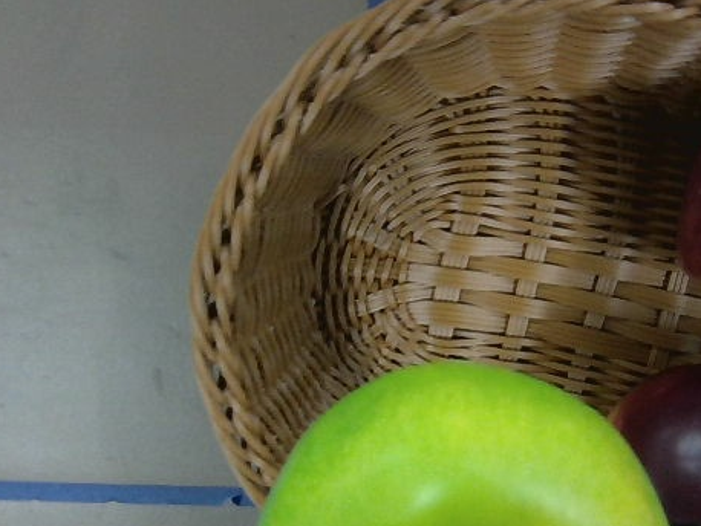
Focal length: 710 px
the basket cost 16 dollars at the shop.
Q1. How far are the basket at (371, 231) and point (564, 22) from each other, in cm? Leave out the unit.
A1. 11.1

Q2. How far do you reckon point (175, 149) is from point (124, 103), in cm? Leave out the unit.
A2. 2.7

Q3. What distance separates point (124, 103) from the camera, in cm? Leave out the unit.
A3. 30.2

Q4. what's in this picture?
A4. a woven basket seen from above with a bright green apple and some dark red fruit at the edges, on a grey surface with blue tape.

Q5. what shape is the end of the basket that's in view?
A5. it's rounded, like the end of an oval.

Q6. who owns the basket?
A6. can't tell from the photo

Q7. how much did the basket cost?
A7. it cost 16 dollars.

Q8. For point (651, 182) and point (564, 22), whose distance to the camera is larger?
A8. point (651, 182)

